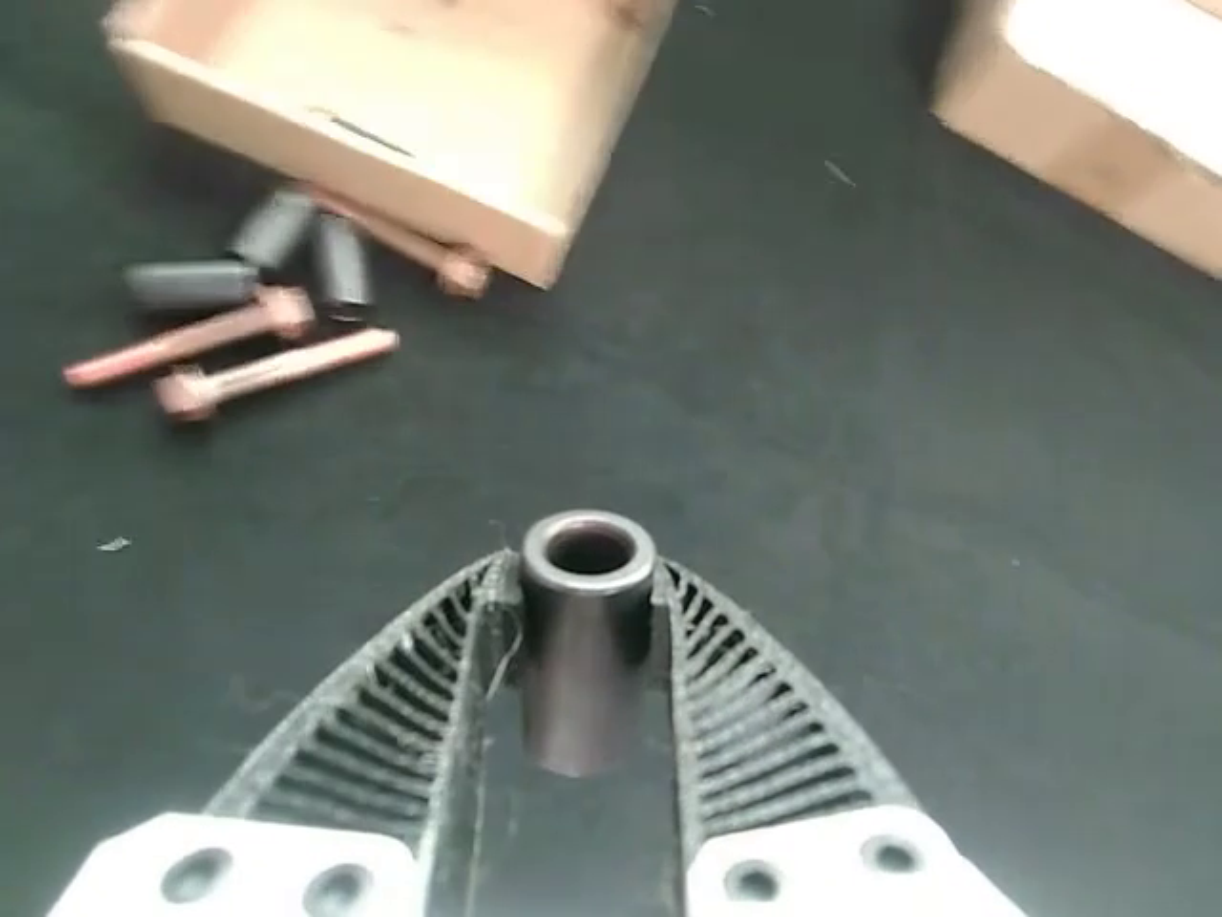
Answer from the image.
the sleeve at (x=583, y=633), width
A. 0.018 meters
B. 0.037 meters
A. 0.018 meters

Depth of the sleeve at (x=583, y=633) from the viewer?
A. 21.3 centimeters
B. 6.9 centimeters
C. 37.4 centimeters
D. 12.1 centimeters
D. 12.1 centimeters

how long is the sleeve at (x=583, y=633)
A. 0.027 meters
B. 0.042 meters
B. 0.042 meters

